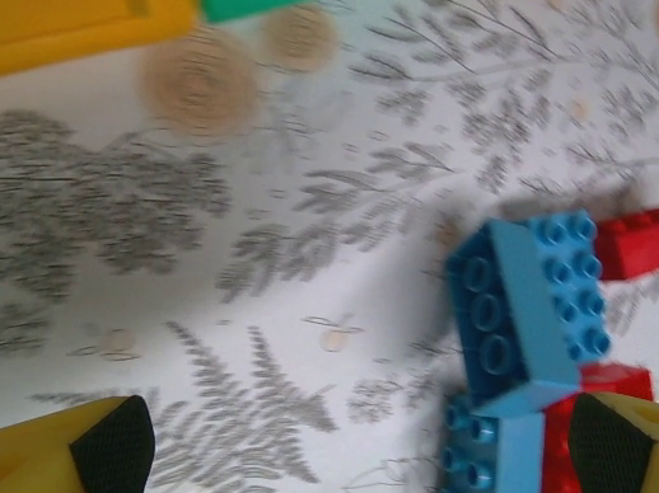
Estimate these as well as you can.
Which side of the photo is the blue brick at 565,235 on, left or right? Right
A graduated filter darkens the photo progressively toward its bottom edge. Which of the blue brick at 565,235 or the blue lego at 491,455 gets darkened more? The blue lego
